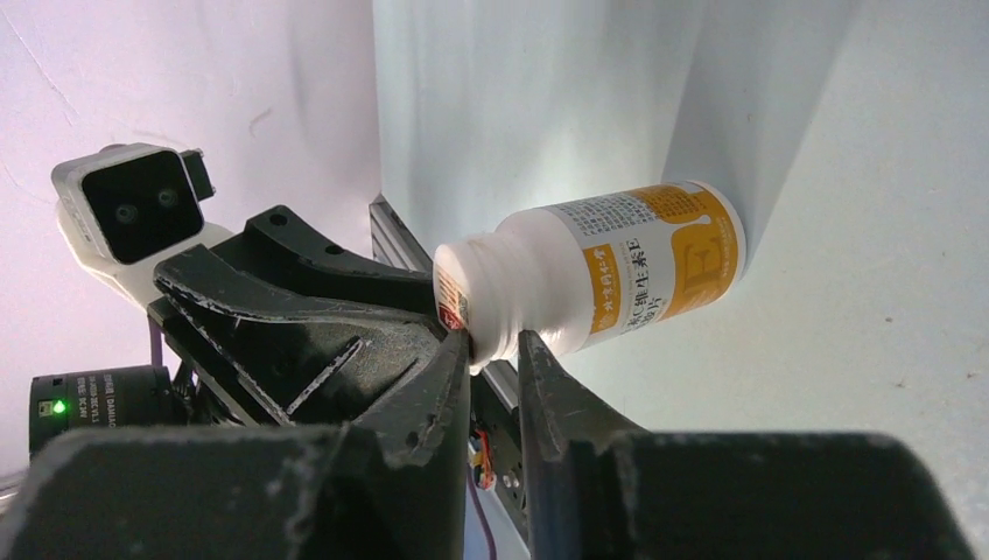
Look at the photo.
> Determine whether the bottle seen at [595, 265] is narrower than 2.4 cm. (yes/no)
no
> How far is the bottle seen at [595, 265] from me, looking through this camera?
15.6 cm
